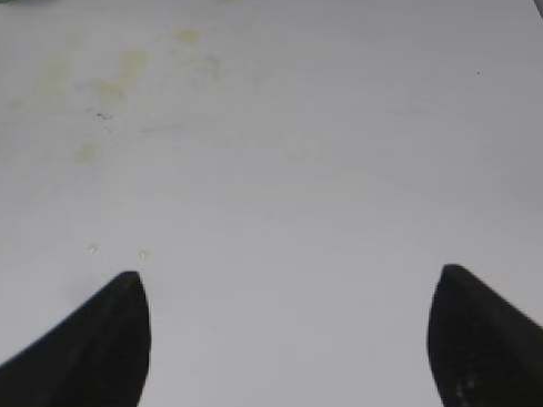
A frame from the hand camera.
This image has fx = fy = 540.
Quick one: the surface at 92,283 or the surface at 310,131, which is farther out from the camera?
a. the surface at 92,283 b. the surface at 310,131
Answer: b
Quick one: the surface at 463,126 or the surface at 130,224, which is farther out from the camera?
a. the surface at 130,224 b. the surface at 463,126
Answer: b
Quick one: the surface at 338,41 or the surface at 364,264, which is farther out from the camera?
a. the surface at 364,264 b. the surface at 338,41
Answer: b
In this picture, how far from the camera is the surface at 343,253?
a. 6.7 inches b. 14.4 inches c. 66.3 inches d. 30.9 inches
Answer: b
